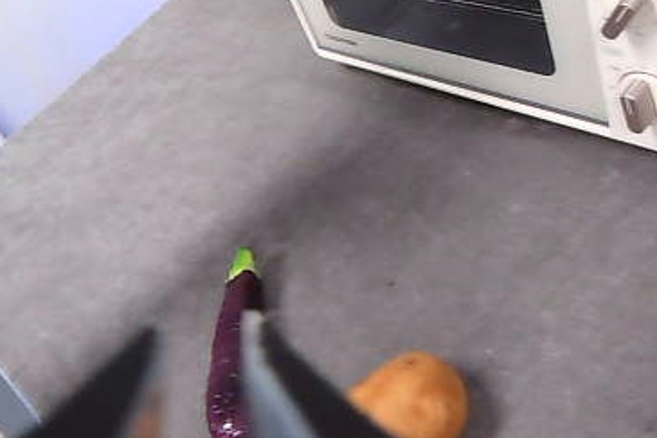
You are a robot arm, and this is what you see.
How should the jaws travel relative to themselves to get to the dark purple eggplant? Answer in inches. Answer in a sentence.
Relative to the jaws and in their own frame, the dark purple eggplant is 0.4 inches right, 10.4 inches down and 13.1 inches forward.
